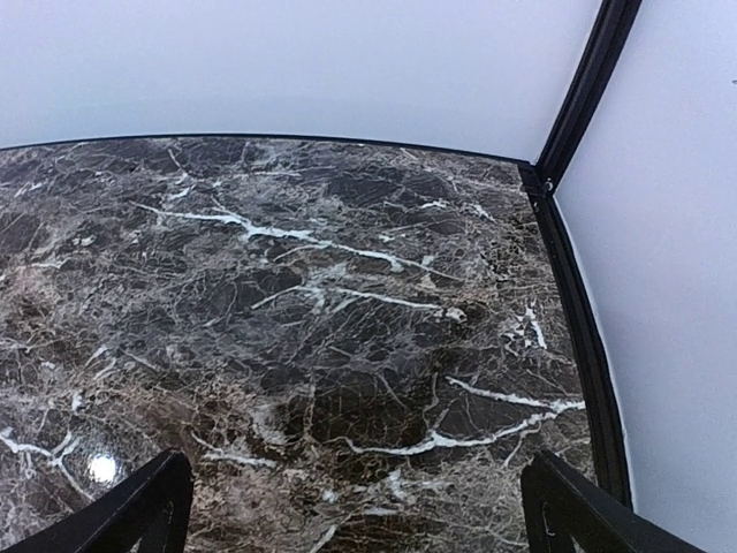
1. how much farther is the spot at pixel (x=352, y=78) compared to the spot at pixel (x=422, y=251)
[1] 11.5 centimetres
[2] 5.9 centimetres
2
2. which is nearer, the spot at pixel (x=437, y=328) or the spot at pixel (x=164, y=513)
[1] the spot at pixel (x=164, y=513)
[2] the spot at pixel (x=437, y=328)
1
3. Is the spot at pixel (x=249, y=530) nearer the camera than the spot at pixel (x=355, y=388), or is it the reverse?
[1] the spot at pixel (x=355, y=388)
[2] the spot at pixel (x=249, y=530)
2
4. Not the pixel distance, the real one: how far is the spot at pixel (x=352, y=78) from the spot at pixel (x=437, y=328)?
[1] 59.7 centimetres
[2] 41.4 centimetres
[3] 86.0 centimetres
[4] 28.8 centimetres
4
